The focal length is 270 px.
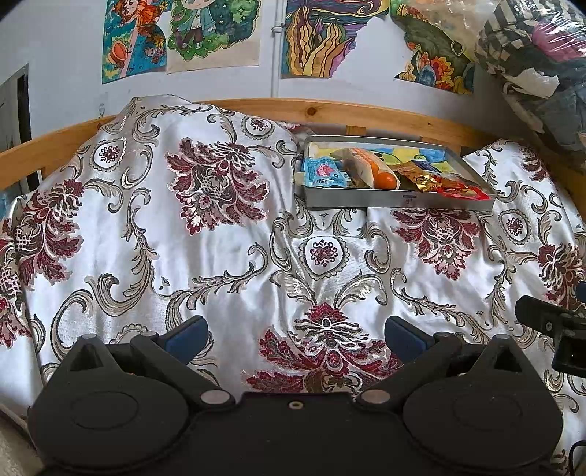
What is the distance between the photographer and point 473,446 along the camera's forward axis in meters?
0.036

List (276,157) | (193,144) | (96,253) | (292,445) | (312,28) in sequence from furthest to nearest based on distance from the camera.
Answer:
1. (312,28)
2. (276,157)
3. (193,144)
4. (96,253)
5. (292,445)

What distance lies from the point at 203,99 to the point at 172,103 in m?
0.238

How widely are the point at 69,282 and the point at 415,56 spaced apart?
31.62 inches

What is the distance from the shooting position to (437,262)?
0.352m

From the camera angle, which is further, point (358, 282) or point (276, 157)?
point (276, 157)

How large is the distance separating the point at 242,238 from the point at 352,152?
25.8 centimetres

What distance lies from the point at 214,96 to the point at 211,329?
602 millimetres

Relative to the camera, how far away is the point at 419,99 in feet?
1.874

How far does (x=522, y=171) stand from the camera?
0.392 meters

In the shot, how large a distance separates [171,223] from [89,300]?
14.7cm

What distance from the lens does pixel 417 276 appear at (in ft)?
1.112

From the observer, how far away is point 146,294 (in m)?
0.248

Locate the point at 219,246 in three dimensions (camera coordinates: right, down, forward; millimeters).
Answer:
(-91, -7, 315)

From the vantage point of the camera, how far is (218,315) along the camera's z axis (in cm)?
25.8

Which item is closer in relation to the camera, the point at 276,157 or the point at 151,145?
the point at 151,145

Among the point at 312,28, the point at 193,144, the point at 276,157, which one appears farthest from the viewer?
the point at 312,28

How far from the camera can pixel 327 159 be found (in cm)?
45.1

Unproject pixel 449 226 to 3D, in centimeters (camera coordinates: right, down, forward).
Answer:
(23.4, -3.9, 37.2)

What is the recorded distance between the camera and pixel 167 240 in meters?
0.308

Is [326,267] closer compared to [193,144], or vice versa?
[326,267]

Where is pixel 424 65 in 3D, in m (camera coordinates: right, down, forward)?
(0.325, -0.477, 0.522)

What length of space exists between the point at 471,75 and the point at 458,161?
0.959ft
